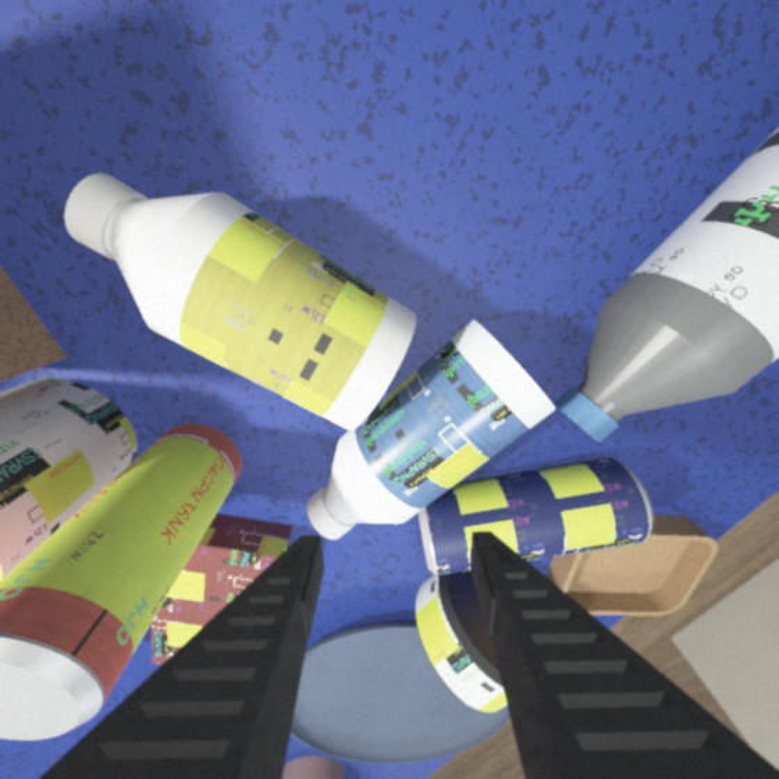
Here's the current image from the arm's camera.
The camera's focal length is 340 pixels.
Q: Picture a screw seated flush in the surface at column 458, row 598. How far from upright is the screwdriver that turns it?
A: Around 90 deg
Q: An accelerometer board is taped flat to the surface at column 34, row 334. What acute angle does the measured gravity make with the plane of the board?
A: Around 0 deg
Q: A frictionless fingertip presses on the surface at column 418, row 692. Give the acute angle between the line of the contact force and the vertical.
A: Around 0 deg
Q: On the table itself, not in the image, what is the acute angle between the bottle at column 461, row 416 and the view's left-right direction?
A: Around 44 deg
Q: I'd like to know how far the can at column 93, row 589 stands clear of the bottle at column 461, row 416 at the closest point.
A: Around 0.05 m
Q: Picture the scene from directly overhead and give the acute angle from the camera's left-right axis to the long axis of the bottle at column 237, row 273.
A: Around 32 deg
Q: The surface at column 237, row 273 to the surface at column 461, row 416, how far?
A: Around 0.11 m
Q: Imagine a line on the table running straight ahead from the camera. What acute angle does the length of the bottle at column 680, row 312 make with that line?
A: Around 42 deg
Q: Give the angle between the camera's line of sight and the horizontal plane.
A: Around 66 deg
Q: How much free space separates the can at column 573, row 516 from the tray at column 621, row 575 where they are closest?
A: Around 0.01 m
